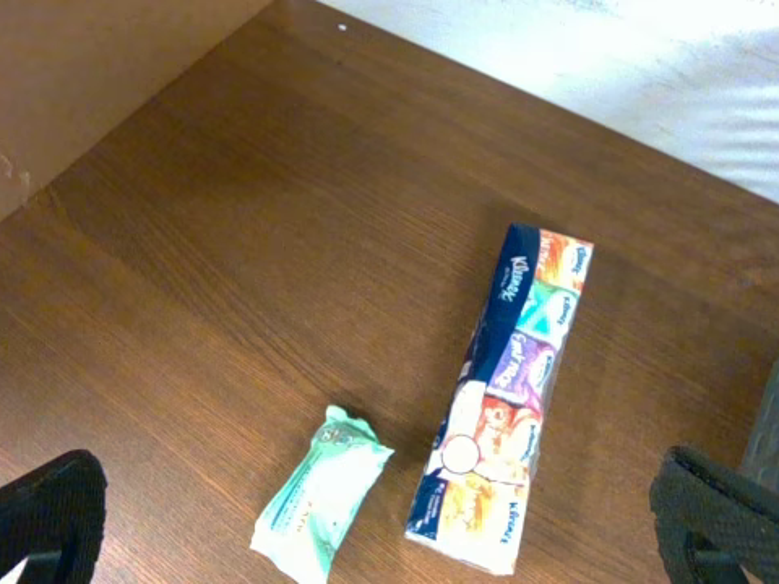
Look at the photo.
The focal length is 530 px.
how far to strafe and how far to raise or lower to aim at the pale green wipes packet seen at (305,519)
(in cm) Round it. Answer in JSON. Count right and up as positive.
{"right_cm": -7, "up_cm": -24}
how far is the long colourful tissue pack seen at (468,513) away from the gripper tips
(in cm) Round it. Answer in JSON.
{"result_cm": 28}
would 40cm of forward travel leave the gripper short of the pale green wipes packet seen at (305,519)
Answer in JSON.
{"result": false}
